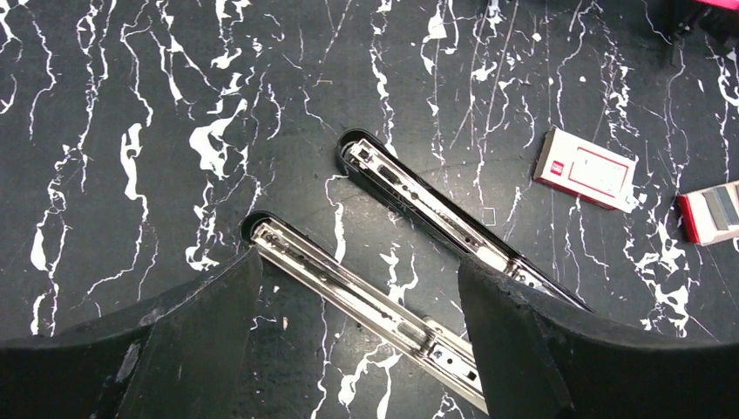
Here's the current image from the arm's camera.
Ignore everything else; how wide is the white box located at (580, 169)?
4 cm
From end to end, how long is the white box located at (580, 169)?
7 cm
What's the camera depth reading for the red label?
27 cm
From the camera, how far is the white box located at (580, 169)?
28 cm
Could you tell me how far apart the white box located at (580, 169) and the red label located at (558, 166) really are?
2 cm
